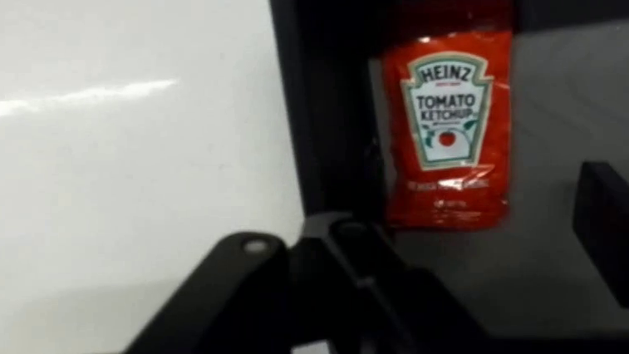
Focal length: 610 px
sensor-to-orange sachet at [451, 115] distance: 18.0 centimeters
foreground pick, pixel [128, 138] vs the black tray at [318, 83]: the black tray at [318, 83]
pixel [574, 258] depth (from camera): 19.6 centimeters
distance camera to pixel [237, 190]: 20.4 centimeters
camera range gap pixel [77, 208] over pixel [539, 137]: 2.8 centimeters
